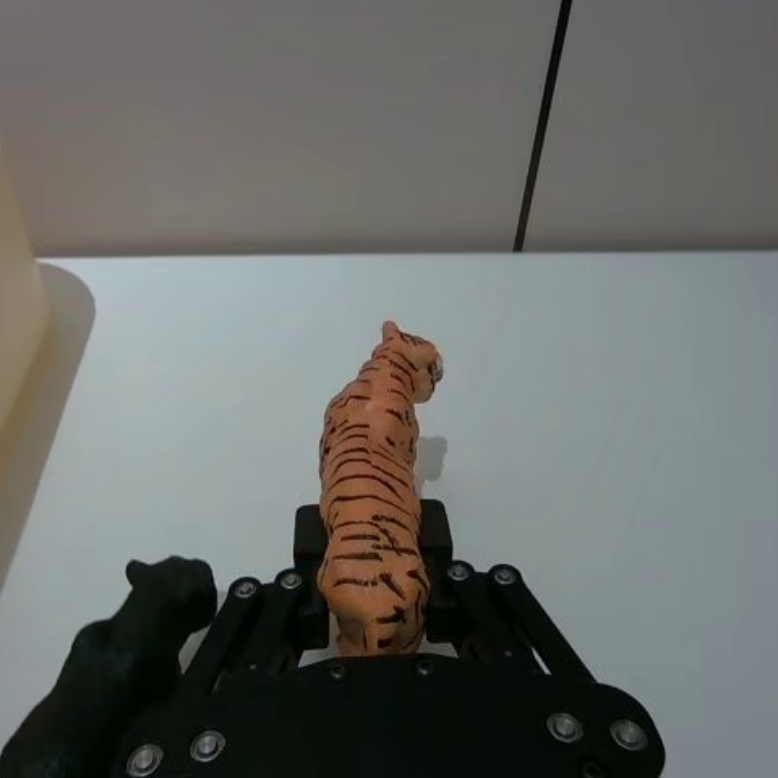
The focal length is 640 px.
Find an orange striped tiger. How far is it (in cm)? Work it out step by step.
Location: (373, 470)
Edges: (320, 486), (419, 492)
Span in pixels = sqrt((419 - 320)**2 + (492 - 486)**2) = 99 px
Actual span ~ 2.5 cm
Depth = focal length * actual span / span in pixels = 640 * 2.5 / 99 = 16.2 cm
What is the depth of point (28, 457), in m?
0.23
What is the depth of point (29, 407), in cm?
24.2
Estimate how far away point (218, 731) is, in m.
0.10
